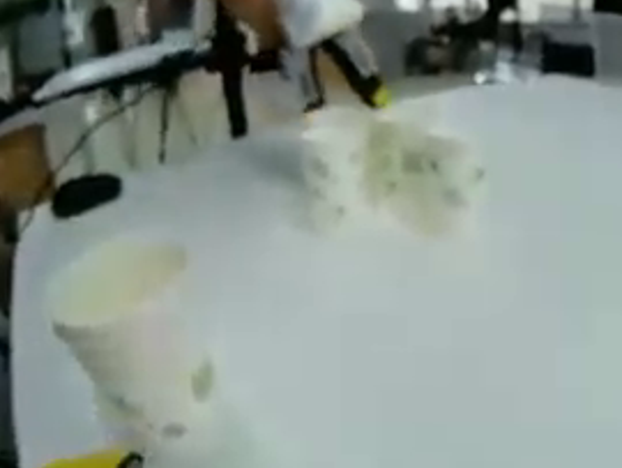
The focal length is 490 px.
<question>Say whether the lone cup at column 134, row 340 sits closer to the lens than the table at column 581, row 381 does. True or false?</question>
<answer>true</answer>
<question>Say whether the point at column 118, row 367 sits closer to the lens than the point at column 296, row 335 does. True or false?</question>
<answer>true</answer>
<question>Say whether the point at column 503, row 180 sits closer to the lens than the point at column 597, row 441 does. True or false?</question>
<answer>false</answer>
<question>Say whether the point at column 535, row 146 sits closer to the lens than the point at column 487, row 114 does. True or false?</question>
<answer>true</answer>
<question>Please tell me the depth of the point at column 201, row 153 as seen from the camera. I need it in cm.</question>
<answer>70</answer>
<question>How much distance lies between the lone cup at column 134, row 340 and the point at column 597, row 441, point to point (cm)?</question>
<answer>21</answer>
<question>I need the actual distance from the table at column 581, row 381 to the point at column 118, row 367, not the on-screen one. I need it in cm.</question>
<answer>23</answer>
